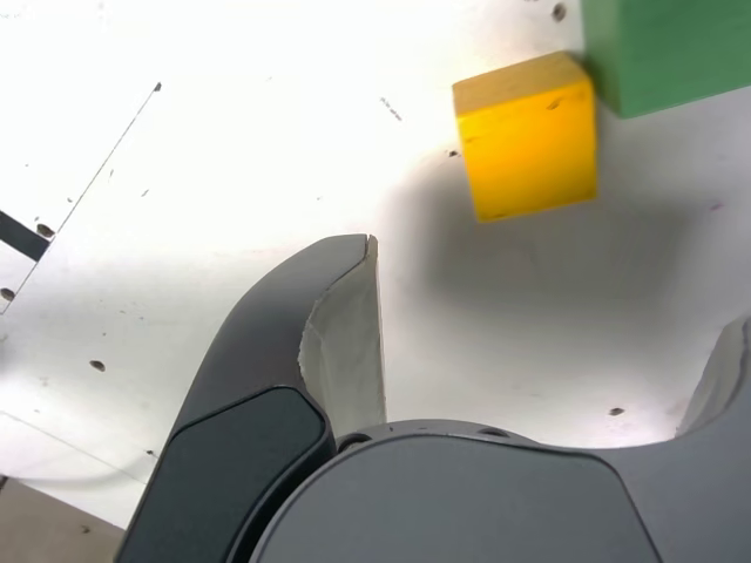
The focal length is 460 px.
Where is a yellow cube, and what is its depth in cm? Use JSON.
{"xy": [525, 116], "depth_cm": 14.0}
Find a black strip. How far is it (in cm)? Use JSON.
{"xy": [32, 245], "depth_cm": 24.4}
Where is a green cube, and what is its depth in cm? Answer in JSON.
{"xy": [658, 53], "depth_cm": 12.6}
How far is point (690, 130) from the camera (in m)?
0.174
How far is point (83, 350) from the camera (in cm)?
29.3
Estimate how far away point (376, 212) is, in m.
0.210
